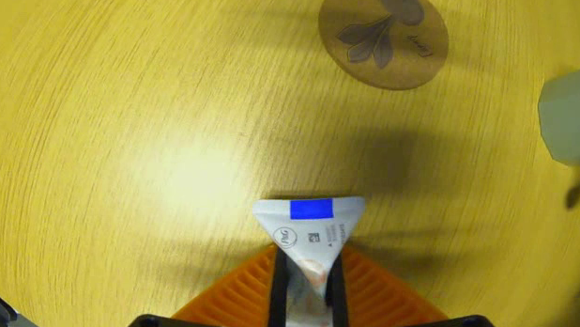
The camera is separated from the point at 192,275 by 153 mm.
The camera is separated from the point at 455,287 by 167 mm.
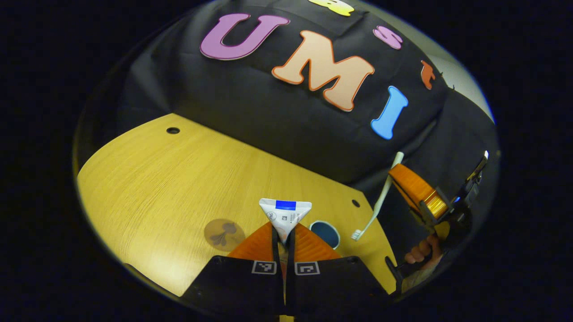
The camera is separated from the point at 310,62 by 368 mm.
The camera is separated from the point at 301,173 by 606 mm.
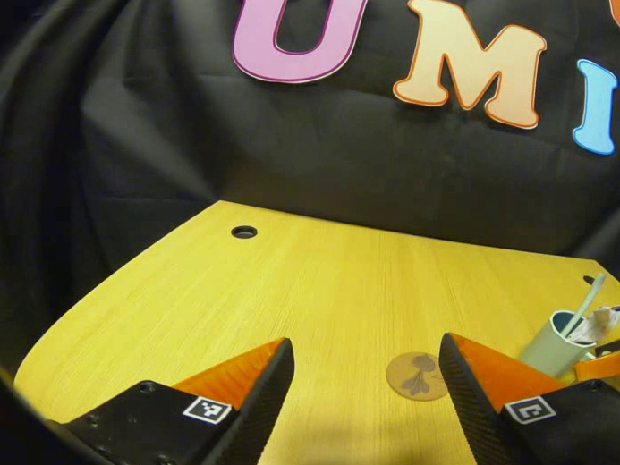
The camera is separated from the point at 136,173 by 603 mm.
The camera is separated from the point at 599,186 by 440 mm.
